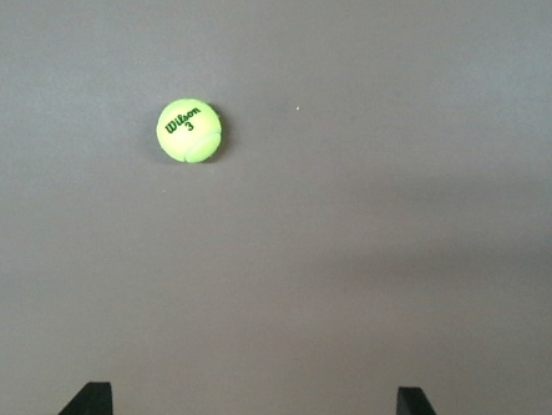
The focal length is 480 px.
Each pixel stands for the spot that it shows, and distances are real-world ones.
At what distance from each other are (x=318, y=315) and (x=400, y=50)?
326mm

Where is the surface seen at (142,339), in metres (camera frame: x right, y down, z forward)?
(-0.167, 0.166, 0.600)

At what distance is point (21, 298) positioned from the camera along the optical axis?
0.594m

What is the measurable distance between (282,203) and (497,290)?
288mm

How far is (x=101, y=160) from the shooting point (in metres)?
0.568

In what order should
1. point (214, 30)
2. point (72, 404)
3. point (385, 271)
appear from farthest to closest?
1. point (385, 271)
2. point (214, 30)
3. point (72, 404)

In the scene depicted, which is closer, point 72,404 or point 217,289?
point 72,404

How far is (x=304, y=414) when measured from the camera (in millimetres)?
612

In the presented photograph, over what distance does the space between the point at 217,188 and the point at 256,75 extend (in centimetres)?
13.7

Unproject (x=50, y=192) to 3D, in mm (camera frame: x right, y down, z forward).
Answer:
(-266, -17, 574)

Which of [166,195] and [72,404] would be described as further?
[166,195]

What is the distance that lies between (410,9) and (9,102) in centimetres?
46.5

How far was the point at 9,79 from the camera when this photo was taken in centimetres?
55.6

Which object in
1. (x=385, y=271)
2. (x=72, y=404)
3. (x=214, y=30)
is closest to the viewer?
(x=72, y=404)

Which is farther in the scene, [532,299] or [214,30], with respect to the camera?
[532,299]

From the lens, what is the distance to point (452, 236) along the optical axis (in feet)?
1.892

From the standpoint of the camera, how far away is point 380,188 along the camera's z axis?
570mm

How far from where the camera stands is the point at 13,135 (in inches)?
22.26

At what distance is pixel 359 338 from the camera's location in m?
0.597

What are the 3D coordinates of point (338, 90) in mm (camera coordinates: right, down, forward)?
(71, -133, 554)

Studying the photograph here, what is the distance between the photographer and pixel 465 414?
609 millimetres

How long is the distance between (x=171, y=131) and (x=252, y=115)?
0.102 metres

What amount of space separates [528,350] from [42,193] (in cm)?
62.9
